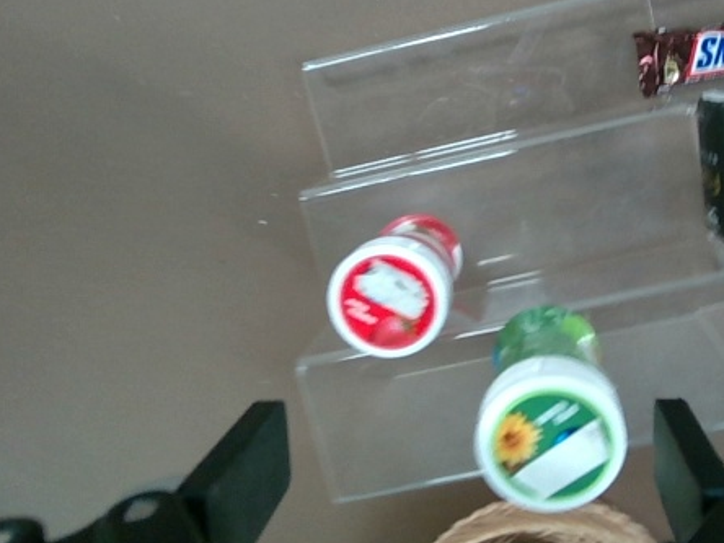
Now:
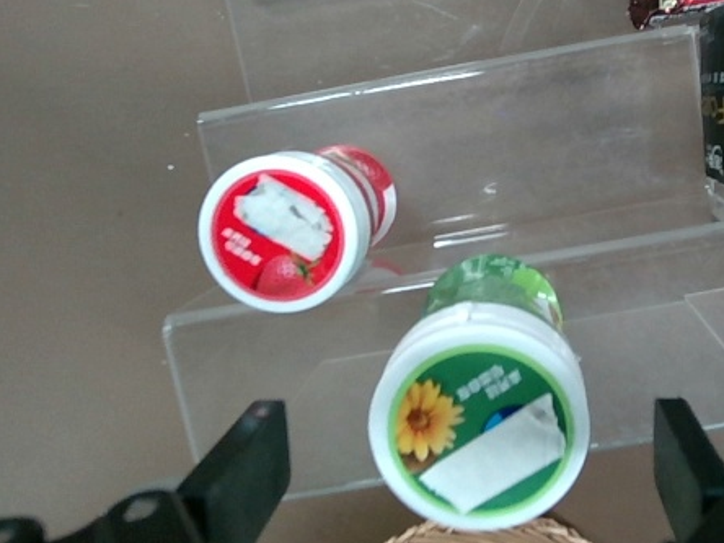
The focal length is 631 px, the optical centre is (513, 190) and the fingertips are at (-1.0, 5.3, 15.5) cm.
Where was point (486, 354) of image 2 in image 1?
[554, 395]
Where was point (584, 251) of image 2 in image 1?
[614, 298]
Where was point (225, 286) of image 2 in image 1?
[351, 341]
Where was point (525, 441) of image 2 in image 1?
[582, 450]
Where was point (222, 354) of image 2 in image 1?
[344, 386]
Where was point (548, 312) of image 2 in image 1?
[590, 352]
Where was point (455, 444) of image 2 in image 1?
[536, 454]
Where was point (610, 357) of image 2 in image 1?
[636, 376]
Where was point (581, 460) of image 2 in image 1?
[620, 460]
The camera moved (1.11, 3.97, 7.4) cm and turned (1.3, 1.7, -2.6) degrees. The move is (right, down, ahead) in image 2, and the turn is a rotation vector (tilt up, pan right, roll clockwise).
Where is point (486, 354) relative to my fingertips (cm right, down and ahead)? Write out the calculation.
In image 1: (554, 395)
Lens distortion: small
Without the rotation = (554, 395) rotated by (-1.3, -1.7, 2.6) degrees = (526, 412)
Parallax in y = 412 - 354 = 58 px
Pixels from centre = 412 - 190 = 222 px
Depth = (focal length · move down - pixels from centre · move ahead) / parallax = (631 · 3.97 - 222 · 7.4) / 58 = (2505.07 - 1642.8) / 58 = 862.27 / 58 = 14.9 cm
Right of the camera = (x - centre x) · depth / focal length = (486 - 513) · 14.9 / 631 = -0.6 cm
Down from the camera = (y - centre y) · depth / focal length = (354 - 190) · 14.9 / 631 = 3.9 cm
Offset = (right, down, depth) - fingertips = (-0.6, 3.9, 14.9) - (-1.0, 5.3, 15.5) = (0.4, -1.4, -0.6) cm
Would closing now pinch that exact spot? maybe
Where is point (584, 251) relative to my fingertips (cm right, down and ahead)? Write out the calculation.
In image 1: (614, 298)
Lens distortion: small
Without the rotation = (614, 298) rotated by (-1.3, -1.7, 2.6) degrees = (590, 316)
Parallax in y = 316 - 251 = 65 px
Pixels from centre = 316 - 190 = 126 px
Depth = (focal length · move down - pixels from centre · move ahead) / parallax = (631 · 3.97 - 126 · 7.4) / 65 = (2505.07 - 932.4) / 65 = 1572.67 / 65 = 24.2 cm
Right of the camera = (x - centre x) · depth / focal length = (584 - 513) · 24.2 / 631 = 2.7 cm
Down from the camera = (y - centre y) · depth / focal length = (251 - 190) · 24.2 / 631 = 2.3 cm
Offset = (right, down, depth) - fingertips = (2.7, 2.3, 24.2) - (-1.0, 5.3, 15.5) = (3.7, -3.0, 8.7) cm
Would closing now pinch that exact spot? no
